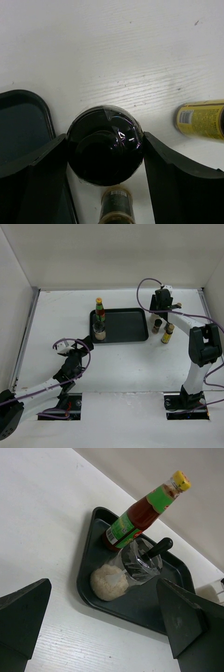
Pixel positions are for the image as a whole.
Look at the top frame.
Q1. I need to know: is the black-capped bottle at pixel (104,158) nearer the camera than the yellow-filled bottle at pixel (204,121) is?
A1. Yes

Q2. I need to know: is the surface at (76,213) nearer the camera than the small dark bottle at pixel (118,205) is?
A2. No

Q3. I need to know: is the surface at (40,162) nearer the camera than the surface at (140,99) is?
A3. Yes

